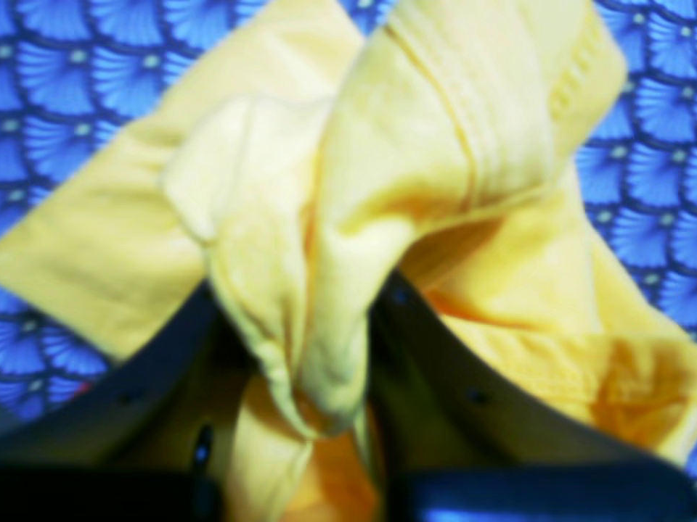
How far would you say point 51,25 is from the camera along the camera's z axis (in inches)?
5.57

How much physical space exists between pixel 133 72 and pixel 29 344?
0.411 feet

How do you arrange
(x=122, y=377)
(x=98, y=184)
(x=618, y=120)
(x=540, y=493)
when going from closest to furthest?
(x=540, y=493) → (x=122, y=377) → (x=98, y=184) → (x=618, y=120)

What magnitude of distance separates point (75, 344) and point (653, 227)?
258 millimetres

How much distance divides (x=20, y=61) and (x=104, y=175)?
2.73 inches

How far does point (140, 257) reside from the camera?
13.6 centimetres

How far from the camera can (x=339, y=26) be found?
0.13 m

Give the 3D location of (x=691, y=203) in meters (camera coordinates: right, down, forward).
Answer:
(0.148, -0.025, 0.187)

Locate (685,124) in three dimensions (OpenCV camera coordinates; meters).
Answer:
(0.139, -0.057, 0.179)

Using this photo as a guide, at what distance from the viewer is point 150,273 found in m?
0.14

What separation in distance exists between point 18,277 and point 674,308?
0.27 meters

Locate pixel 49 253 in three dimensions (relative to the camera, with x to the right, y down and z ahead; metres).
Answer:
(-0.101, -0.003, 0.125)

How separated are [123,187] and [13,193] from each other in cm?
6.5

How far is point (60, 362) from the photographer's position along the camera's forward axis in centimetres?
16.4

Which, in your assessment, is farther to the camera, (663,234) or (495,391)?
(663,234)

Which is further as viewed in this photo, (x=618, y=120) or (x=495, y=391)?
(x=618, y=120)

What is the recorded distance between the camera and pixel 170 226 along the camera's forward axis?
138mm

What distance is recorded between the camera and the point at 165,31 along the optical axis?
150 mm

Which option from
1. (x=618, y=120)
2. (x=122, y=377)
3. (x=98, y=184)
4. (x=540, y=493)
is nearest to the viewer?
(x=540, y=493)

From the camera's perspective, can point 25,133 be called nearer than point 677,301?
Yes

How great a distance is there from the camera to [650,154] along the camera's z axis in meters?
0.18

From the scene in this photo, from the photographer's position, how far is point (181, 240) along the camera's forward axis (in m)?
0.14
